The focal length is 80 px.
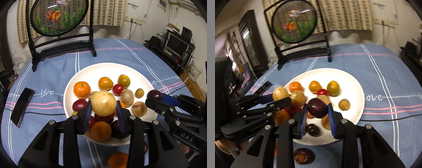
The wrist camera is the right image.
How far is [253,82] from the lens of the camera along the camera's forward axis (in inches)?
63.45

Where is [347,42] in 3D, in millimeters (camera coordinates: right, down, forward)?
(377, -545, 915)

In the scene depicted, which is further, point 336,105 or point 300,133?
point 336,105

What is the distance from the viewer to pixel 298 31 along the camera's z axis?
0.389 m

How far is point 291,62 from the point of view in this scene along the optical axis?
0.511 metres

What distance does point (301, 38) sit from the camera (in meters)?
0.418

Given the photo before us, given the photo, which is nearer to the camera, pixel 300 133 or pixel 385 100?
pixel 300 133

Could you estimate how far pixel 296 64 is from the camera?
463 millimetres

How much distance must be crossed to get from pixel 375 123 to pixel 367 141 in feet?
0.442

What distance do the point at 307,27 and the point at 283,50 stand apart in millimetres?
222

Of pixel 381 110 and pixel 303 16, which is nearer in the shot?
pixel 381 110

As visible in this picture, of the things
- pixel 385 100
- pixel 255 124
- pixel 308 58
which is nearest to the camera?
pixel 255 124

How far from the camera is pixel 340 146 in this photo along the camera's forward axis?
5.05 inches

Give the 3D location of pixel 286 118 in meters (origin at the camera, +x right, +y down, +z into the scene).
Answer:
(-0.072, 0.078, 0.164)

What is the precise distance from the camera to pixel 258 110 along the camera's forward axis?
8.6cm

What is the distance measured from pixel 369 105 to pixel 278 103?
0.208m

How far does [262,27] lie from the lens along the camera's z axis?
944mm

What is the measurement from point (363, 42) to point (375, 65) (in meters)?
0.800

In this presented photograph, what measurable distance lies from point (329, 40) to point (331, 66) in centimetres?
78.0

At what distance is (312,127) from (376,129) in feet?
0.475

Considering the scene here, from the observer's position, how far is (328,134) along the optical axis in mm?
149

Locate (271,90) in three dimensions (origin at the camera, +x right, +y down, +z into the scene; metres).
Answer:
(-0.217, 0.030, 0.334)

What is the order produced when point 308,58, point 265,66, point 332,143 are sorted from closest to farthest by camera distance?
point 332,143 < point 308,58 < point 265,66
